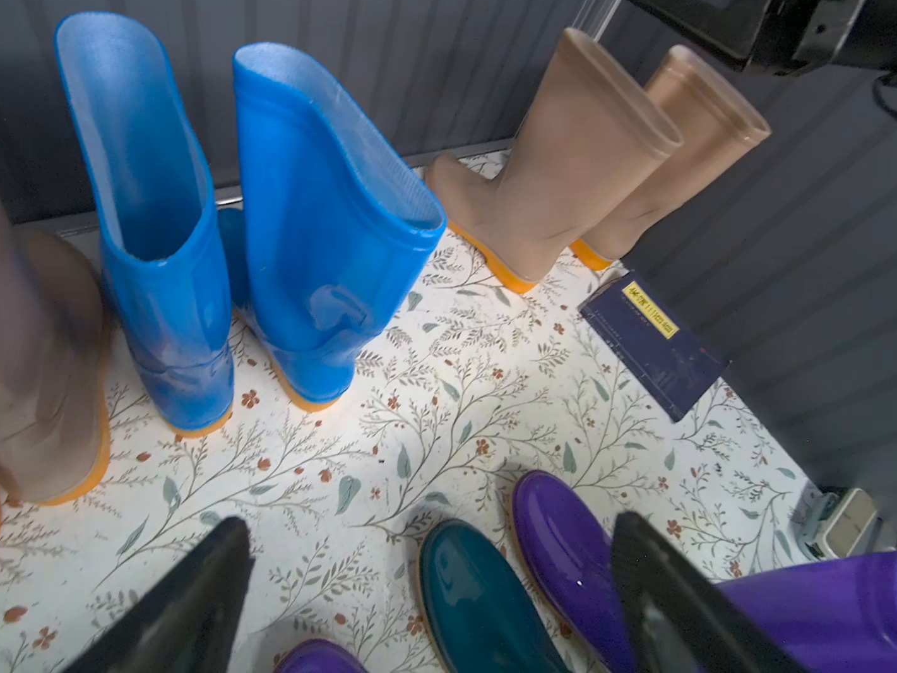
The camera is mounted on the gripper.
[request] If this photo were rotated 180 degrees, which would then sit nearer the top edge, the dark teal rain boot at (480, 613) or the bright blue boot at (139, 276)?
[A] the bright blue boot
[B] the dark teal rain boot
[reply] B
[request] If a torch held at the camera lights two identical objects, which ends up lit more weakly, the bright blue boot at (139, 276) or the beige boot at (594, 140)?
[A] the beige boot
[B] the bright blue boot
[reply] A
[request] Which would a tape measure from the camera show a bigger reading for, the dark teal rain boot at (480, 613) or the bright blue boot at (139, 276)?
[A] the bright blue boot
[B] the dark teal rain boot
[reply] B
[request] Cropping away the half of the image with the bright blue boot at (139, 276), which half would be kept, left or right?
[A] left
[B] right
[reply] B
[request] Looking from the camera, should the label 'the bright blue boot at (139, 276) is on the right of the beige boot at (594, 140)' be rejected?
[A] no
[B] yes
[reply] B
